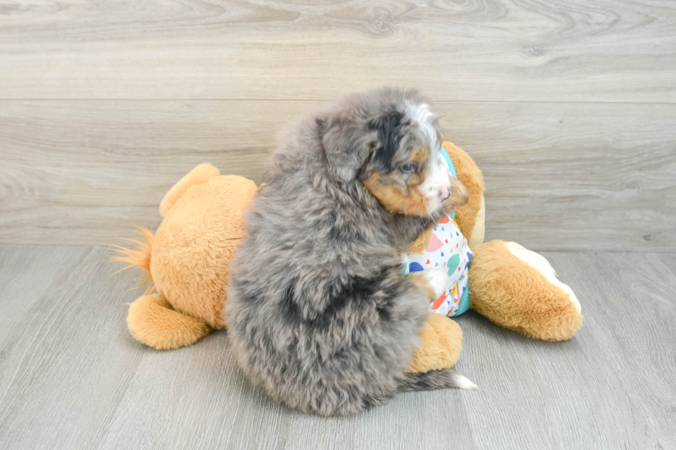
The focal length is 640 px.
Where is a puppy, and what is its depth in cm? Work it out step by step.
Location: (341, 256)
Opposite edges: (305, 411), (382, 88)
Apparent span = √((382 - 305)² + (411 - 88)²) = 332 px
Actual span ≈ 27.8 cm
Distance = focal length × actual span / apparent span = 640 × 27.8 / 332 = 53.6 cm
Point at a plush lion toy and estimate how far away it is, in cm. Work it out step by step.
Location: (465, 262)
Opposite edges: (117, 256), (572, 293)
Apparent span = √((572 - 117)² + (293 - 256)²) = 457 px
Actual span ≈ 45.8 cm
Distance = focal length × actual span / apparent span = 640 × 45.8 / 457 = 64.1 cm
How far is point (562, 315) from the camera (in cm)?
61.7
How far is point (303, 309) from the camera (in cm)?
52.7
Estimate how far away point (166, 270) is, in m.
0.637
